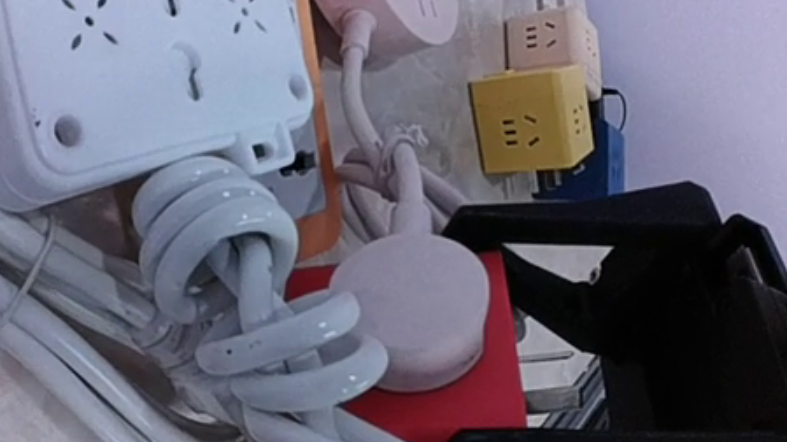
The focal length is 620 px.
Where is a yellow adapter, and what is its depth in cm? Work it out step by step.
Pixel: (530, 114)
Opposite edges: (527, 70), (538, 169)
Size in pixels = √((538 - 527)² + (169 - 70)²) = 100 px
Actual size ≈ 6.0 cm
Depth = focal length · actual size / size in pixels = 620 · 6.0 / 100 = 37.2 cm
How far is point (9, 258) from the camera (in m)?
0.115
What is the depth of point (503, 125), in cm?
36.5
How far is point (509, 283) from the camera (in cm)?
18.8
